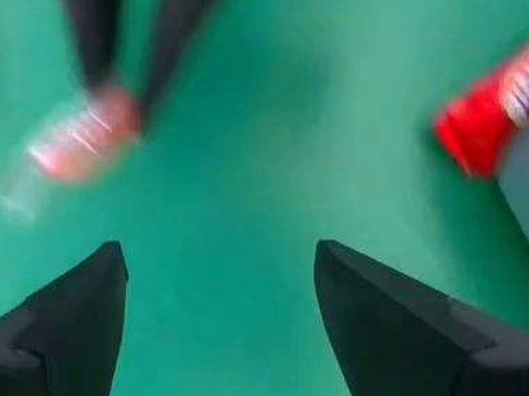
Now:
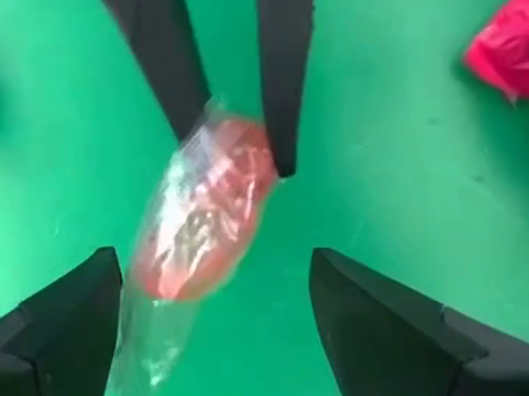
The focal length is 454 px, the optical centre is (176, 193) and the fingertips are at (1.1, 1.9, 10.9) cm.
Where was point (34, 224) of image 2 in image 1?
out of view
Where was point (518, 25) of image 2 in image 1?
[484, 106]
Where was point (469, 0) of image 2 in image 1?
[446, 72]
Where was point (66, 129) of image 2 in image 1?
[40, 108]
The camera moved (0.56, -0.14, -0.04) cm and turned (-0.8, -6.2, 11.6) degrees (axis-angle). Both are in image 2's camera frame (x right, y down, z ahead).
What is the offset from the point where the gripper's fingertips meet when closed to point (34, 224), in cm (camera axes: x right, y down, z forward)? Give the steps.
In image 1: out of view, so can't triangulate
Depth ≈ 26.0 cm
Right of the camera = (x - centre x) · depth / focal length = (34 - 176) · 26.0 / 454 = -8.1 cm
Down from the camera = (y - centre y) · depth / focal length = (224 - 193) · 26.0 / 454 = 1.8 cm
From the fingertips = (right, down, depth) - fingertips = (-8.1, 1.8, 26.0) - (1.1, 1.9, 10.9) = (-9.2, -0.1, 15.1) cm
Between the fingers? no
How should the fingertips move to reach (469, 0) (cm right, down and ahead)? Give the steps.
In image 1: (446, 72)
Lens distortion: small, but the shift is too small to rely on once the turn is undone
Depth ≈ 19.7 cm
Right of the camera ≈ 12.9 cm
Down from the camera ≈ -8.5 cm
From the fingertips = (right, down, depth) - fingertips = (12.9, -8.5, 19.7) - (1.1, 1.9, 10.9) = (11.8, -10.4, 8.8) cm
Between the fingers? no
